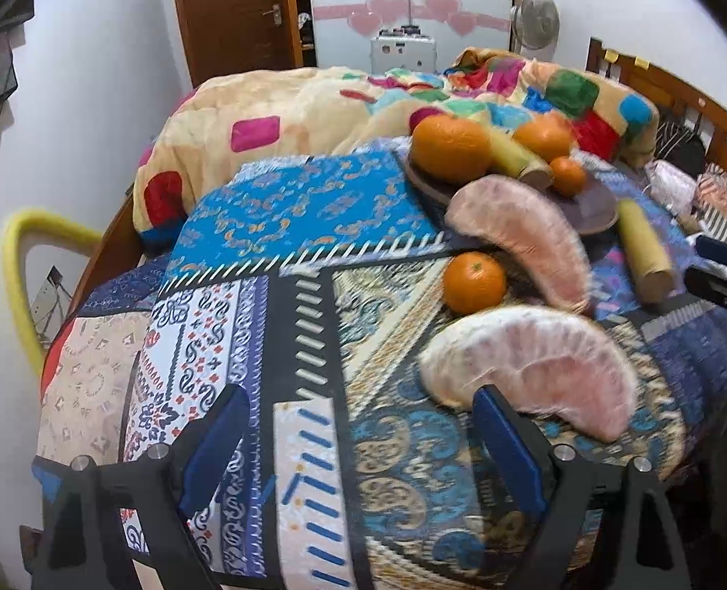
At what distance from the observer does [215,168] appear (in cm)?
47.3

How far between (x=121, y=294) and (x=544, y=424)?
46.6 centimetres

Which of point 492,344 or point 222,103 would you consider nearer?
point 492,344

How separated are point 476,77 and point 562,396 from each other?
1.121m

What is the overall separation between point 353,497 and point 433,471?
32 millimetres

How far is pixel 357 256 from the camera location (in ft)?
0.635

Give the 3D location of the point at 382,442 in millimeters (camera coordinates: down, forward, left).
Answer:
(60, 115, -8)

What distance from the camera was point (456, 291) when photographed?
0.145m

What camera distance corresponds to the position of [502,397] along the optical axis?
95mm

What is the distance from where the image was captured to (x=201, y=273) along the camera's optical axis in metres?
0.195

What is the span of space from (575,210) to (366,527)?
266 mm

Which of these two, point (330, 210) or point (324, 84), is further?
point (324, 84)

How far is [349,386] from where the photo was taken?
0.134m

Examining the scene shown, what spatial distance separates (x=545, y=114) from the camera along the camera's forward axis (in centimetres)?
52.7

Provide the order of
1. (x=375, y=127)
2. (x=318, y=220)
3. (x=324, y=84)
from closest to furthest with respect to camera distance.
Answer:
(x=318, y=220) → (x=375, y=127) → (x=324, y=84)

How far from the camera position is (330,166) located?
27.7 centimetres

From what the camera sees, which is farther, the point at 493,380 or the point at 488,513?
the point at 493,380

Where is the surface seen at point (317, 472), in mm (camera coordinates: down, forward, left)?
(70, 107, 18)

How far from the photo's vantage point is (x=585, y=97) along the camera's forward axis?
48.2cm

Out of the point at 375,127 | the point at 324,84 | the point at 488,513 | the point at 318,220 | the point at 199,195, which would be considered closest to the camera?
the point at 488,513

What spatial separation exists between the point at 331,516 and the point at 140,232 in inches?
24.30

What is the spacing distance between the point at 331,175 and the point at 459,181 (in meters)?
0.114

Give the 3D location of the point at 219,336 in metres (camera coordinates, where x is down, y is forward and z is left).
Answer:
(0.022, 0.156, 0.079)
